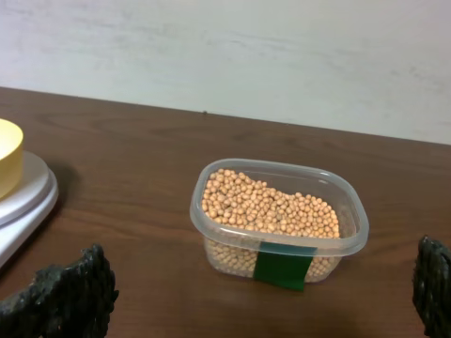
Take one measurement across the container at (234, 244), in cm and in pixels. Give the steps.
True span ≈ 15.1 cm
Edges: (189, 213), (368, 229)
Span in the image = √((368 − 189)² + (229 − 213)²) = 180 px
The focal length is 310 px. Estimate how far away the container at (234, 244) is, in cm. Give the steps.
Depth = focal length × true span ÷ span in the image = 310 × 15.1 ÷ 180 = 26.0 cm
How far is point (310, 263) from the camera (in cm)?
26.2
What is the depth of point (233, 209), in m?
0.270
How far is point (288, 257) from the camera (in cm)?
25.5
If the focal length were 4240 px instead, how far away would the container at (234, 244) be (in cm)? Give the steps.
Depth = focal length × true span ÷ span in the image = 4240 × 15.1 ÷ 180 = 355.7 cm
